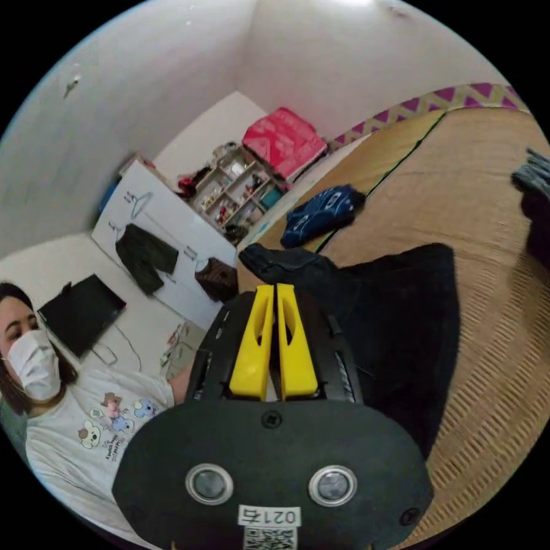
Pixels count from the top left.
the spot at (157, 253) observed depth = 7.7 ft
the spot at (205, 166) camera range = 8.4 ft
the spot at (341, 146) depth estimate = 7.1 ft
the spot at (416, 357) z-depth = 0.6 ft
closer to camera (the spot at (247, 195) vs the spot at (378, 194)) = the spot at (378, 194)
